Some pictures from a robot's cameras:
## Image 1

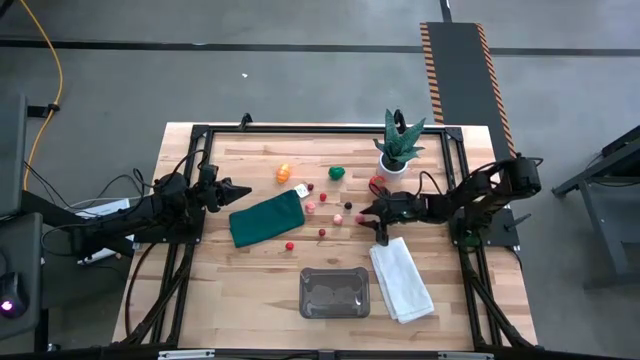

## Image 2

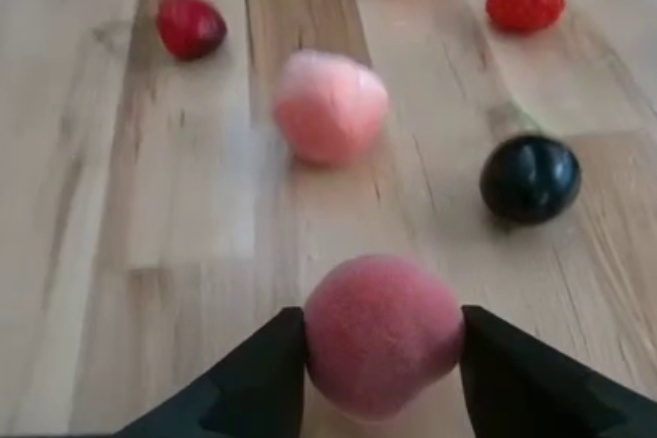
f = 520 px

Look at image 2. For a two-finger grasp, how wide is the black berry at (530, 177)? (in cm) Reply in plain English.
A gripper closing on the black berry at (530, 177) needs an opening of about 2.5 cm.

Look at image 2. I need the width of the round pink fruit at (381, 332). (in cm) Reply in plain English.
The width of the round pink fruit at (381, 332) is 3.2 cm.

